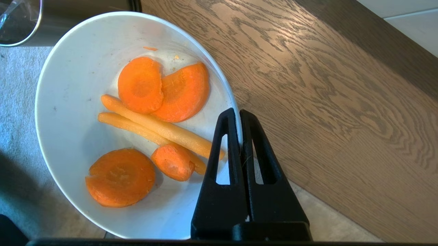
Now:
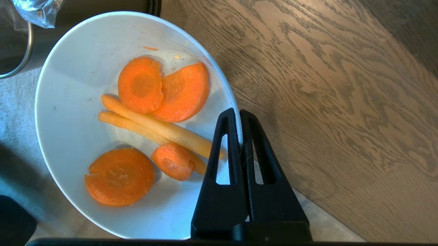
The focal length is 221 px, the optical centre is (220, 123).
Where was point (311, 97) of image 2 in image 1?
[268, 77]
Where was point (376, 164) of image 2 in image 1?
[337, 132]
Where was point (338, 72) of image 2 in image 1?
[284, 52]
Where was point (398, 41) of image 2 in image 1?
[324, 22]
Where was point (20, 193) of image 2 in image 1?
[16, 210]
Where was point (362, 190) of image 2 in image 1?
[332, 162]
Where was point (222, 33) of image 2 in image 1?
[190, 31]
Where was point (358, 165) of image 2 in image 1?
[322, 136]
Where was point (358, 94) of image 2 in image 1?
[305, 69]
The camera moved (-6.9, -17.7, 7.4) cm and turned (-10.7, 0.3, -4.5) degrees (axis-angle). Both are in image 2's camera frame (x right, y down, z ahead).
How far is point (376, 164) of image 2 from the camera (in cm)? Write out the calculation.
Match in image 1: (337, 132)
Lens distortion: small
With the camera's turn undone = (337, 132) rotated by (10.7, -0.3, 4.5) degrees = (337, 100)
Disparity in y = 100 − 164 = -64 px
Pixels from centre = 100 − 123 = -23 px
Depth = (focal length × move down − pixels from centre × move ahead) / disparity = (221 × (-17.7) − (-23) × 7.4) / (-64) = (-3911.7 − (-170.2)) / (-64) = -3741.5 / (-64) = 58.5 cm
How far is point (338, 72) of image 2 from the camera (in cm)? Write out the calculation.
Match in image 1: (284, 52)
Lens distortion: small
With the camera's turn undone = (284, 52) rotated by (10.7, -0.3, 4.5) degrees = (295, 9)
Disparity in y = 9 − 72 = -63 px
Pixels from centre = 9 − 123 = -114 px
Depth = (focal length × move down − pixels from centre × move ahead) / disparity = (221 × (-17.7) − (-114) × 7.4) / (-63) = (-3911.7 − (-843.6)) / (-63) = -3068.1 / (-63) = 48.7 cm
